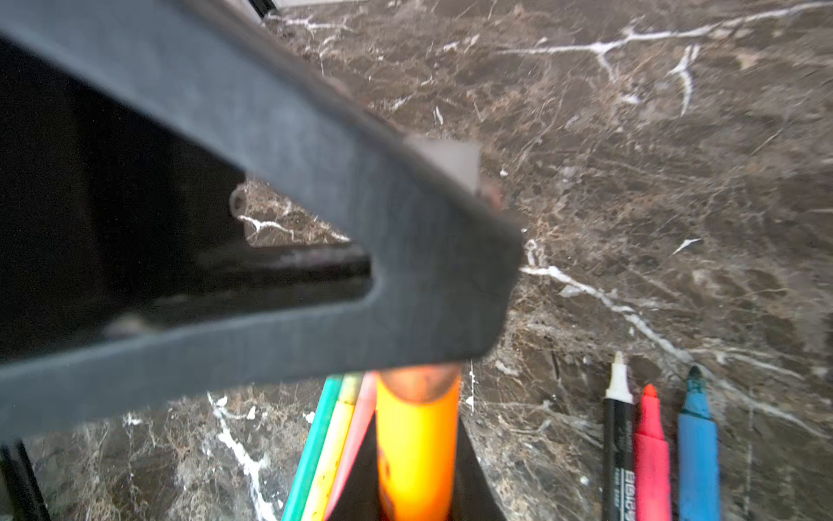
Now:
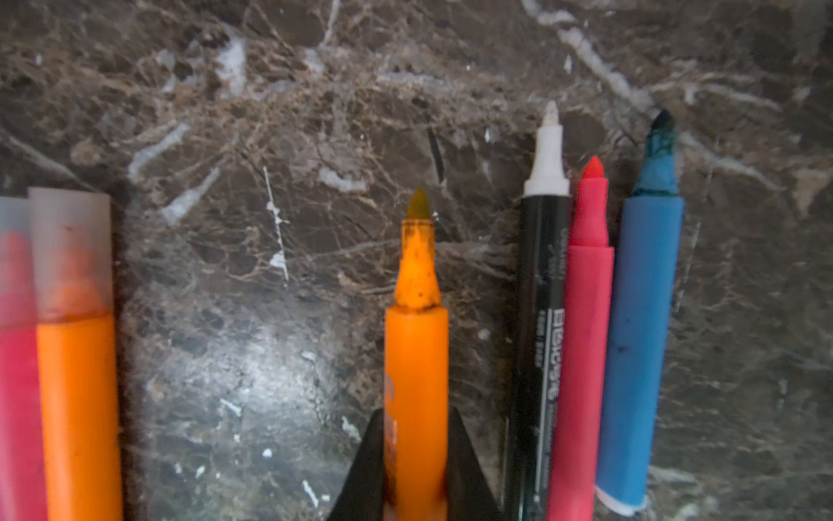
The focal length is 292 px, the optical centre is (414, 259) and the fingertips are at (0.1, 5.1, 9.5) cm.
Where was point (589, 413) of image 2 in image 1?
out of view
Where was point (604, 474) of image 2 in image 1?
out of view
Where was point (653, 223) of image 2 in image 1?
[694, 433]
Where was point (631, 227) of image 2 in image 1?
[681, 433]
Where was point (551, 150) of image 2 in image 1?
[619, 376]
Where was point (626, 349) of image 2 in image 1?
[689, 519]
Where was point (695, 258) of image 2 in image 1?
[753, 473]
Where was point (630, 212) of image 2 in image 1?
[680, 423]
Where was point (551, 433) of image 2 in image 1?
out of view
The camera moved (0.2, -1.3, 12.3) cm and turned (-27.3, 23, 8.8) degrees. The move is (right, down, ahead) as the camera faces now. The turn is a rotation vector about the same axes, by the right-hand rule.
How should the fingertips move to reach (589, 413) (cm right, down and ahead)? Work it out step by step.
Match in image 1: out of view, so can't triangulate
Depth ≈ 9.1 cm
Right of the camera ≈ 5.5 cm
Down from the camera ≈ 4.5 cm
From the fingertips = (right, down, depth) − fingertips = (5.5, 4.5, 9.1) − (0.1, 5.1, 9.5) = (5.4, -0.6, -0.4) cm
If I closed now, would that point be between the fingertips? no
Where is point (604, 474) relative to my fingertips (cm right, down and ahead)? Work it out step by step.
Match in image 1: out of view, so can't triangulate
Depth ≈ 9.7 cm
Right of the camera ≈ 6.3 cm
Down from the camera ≈ 6.7 cm
From the fingertips = (right, down, depth) − fingertips = (6.3, 6.7, 9.7) − (0.1, 5.1, 9.5) = (6.2, 1.6, 0.2) cm
If I closed now, would that point be between the fingertips? no
